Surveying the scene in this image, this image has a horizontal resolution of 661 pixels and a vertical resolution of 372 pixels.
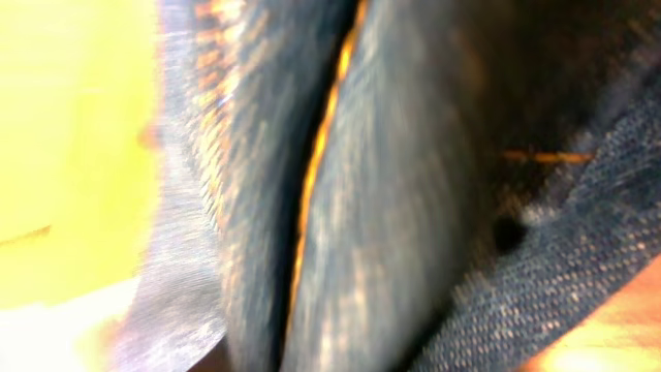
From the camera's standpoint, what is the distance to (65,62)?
341 millimetres

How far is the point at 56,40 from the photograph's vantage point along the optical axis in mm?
312

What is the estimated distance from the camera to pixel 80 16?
29.7 centimetres

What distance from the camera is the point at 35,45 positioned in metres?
0.309
